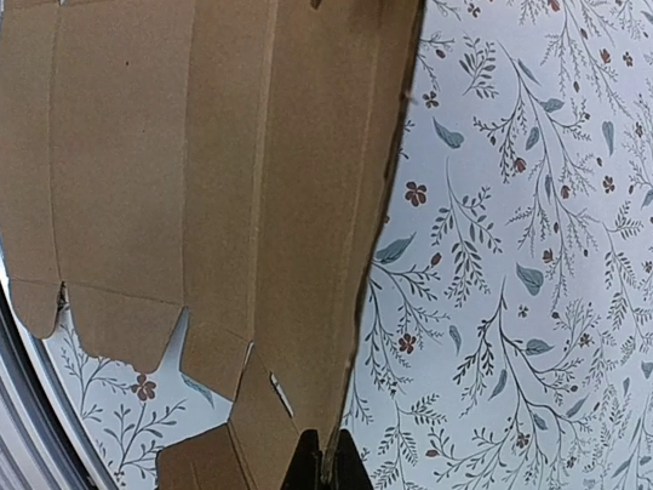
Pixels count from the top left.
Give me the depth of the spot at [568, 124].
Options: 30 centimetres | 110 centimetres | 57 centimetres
30 centimetres
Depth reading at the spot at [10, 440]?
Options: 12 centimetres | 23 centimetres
23 centimetres
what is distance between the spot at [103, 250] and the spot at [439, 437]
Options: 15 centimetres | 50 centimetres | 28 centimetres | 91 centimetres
28 centimetres
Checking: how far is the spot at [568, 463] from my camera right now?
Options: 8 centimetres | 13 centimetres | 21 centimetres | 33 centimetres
33 centimetres
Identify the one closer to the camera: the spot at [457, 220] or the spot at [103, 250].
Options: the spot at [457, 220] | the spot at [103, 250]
the spot at [103, 250]
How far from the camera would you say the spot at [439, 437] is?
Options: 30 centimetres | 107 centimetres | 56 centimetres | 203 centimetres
30 centimetres
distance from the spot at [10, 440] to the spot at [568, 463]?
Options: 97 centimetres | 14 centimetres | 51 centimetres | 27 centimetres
51 centimetres
